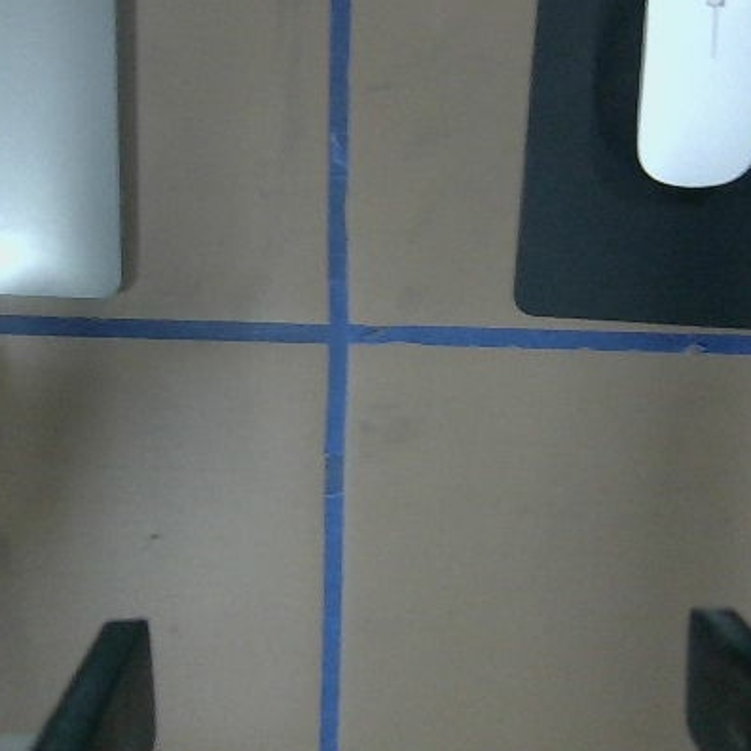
In gripper coordinates, the offset from the fingertips to the mouse is 147 mm right, 175 mm up and 243 mm forward.
